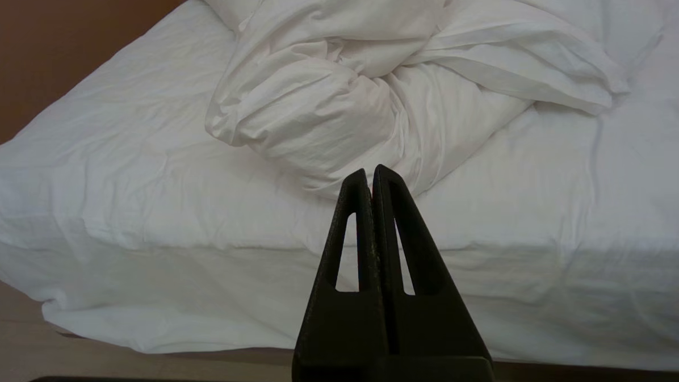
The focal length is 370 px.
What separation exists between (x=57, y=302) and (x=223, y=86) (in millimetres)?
585

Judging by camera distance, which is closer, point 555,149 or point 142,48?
point 555,149

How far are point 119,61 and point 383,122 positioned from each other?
0.76 metres

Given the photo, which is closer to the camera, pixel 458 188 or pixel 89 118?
pixel 458 188

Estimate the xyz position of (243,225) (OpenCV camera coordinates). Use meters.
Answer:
(-0.125, 0.045, 0.482)

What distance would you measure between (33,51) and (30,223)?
52.35 inches

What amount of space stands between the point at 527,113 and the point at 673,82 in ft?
0.86

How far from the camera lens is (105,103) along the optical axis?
712 millimetres

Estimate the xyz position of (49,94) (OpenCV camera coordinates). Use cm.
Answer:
(-121.0, -40.2, 154.2)

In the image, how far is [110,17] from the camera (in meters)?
1.86

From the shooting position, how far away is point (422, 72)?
488mm

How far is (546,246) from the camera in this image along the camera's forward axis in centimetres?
42.8

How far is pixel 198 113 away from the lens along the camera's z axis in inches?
25.56

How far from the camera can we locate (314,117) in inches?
14.51

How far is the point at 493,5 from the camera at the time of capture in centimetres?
51.2

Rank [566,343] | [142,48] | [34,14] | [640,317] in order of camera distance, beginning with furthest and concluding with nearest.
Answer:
1. [34,14]
2. [142,48]
3. [566,343]
4. [640,317]

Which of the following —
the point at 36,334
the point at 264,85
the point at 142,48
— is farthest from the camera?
the point at 36,334

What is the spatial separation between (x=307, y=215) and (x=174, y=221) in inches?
7.26

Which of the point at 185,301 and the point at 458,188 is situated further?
the point at 185,301

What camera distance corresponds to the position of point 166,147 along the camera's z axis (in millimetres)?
588

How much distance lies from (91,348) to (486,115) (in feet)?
3.62

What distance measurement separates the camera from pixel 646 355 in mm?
506

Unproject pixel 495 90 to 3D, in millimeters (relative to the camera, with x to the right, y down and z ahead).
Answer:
(211, -135, 504)
